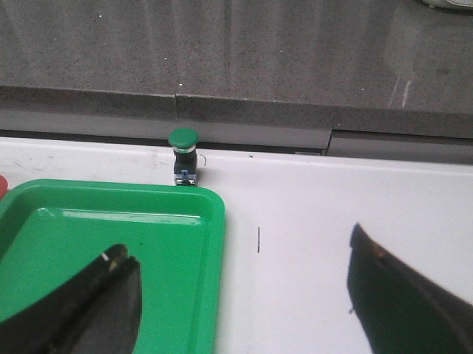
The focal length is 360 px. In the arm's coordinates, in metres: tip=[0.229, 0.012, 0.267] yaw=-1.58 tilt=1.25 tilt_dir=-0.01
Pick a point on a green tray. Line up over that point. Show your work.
Green tray: at (58, 224)
Spot straight below the gripper: below the image
Gap right in the image: about -0.217 m
Gap up in the image: about 0.228 m
Image right, in the arm's axes = (cos(yaw), sin(yaw)) = (cos(-1.58), sin(-1.58)) = (-0.009, -1.000)
Image up, in the arm's axes = (-sin(yaw), cos(yaw)) = (1.000, -0.009)
Move = gap right * image right + gap up * image up = -0.217 * (-0.009, -1.000) + 0.228 * (1.000, -0.009) = (0.230, 0.215) m
New position = tip + move = (0.229, 0.012) + (0.230, 0.215) = (0.459, 0.227) m
Length of the move = sqrt(0.230^2 + 0.215^2) = 0.315 m
Lined up before moving (within 0.02 m)? 0.315 >= 0.02, so no
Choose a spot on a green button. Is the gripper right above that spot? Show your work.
Green button: at (182, 138)
Spot straight below the gripper: below the image
Gap right in the image: about -0.070 m
Gap up in the image: about 0.307 m
Image right, in the arm's axes = (cos(yaw), sin(yaw)) = (cos(-1.58), sin(-1.58)) = (-0.009, -1.000)
Image up, in the arm's axes = (-sin(yaw), cos(yaw)) = (1.000, -0.009)
Move = gap right * image right + gap up * image up = -0.070 * (-0.009, -1.000) + 0.307 * (1.000, -0.009) = (0.308, 0.067) m
New position = tip + move = (0.229, 0.012) + (0.308, 0.067) = (0.537, 0.079) m
Length of the move = sqrt(0.308^2 + 0.067^2) = 0.315 m
Lined up (within 0.02 m)? 0.315 >= 0.02, so no
